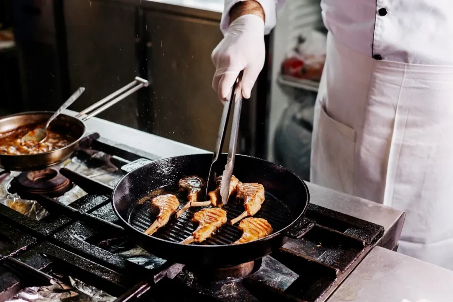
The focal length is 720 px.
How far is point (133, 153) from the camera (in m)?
1.479
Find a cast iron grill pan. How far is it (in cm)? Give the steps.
Location: (221, 234)
Endpoints: (130, 221), (290, 217)
Span in the image = √((290 − 130)² + (221 − 217)²) = 160 px
Physical span ≈ 26.7 cm
Depth = focal length × physical span / span in the image = 720 × 26.7 / 160 = 120.2 cm
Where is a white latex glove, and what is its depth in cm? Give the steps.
Location: (239, 55)
Endpoints: (222, 100), (253, 14)
Span in the image = √((253 − 222)² + (100 − 14)²) = 91 px
Physical span ≈ 17.3 cm
Depth = focal length × physical span / span in the image = 720 × 17.3 / 91 = 136.9 cm
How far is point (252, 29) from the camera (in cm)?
141.2
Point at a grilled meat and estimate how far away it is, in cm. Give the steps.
Location: (206, 223)
Endpoints: (186, 243), (222, 209)
Span in the image = √((222 − 186)² + (243 − 209)²) = 50 px
Physical span ≈ 8.0 cm
Depth = focal length × physical span / span in the image = 720 × 8.0 / 50 = 115.2 cm
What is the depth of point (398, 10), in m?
1.374
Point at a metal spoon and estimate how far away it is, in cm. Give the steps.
Location: (43, 131)
Endpoints: (22, 142), (84, 87)
Span in the image = √((84 − 22)² + (142 − 87)²) = 83 px
Physical span ≈ 16.8 cm
Depth = focal length × physical span / span in the image = 720 × 16.8 / 83 = 145.7 cm
